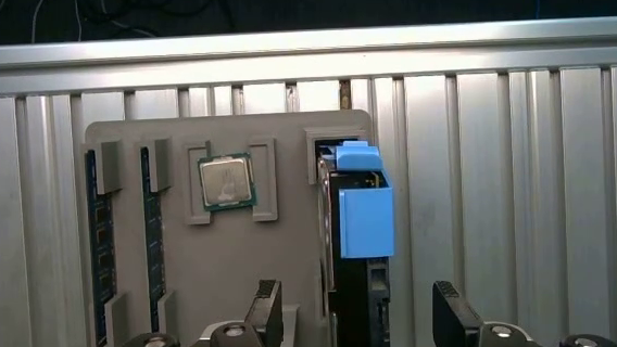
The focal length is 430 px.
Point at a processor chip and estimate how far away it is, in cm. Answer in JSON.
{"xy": [226, 174], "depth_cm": 29.7}
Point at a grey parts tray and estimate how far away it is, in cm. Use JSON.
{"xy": [214, 257], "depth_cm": 31.1}
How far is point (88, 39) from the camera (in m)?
1.135
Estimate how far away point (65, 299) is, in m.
0.317
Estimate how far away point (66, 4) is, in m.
1.133
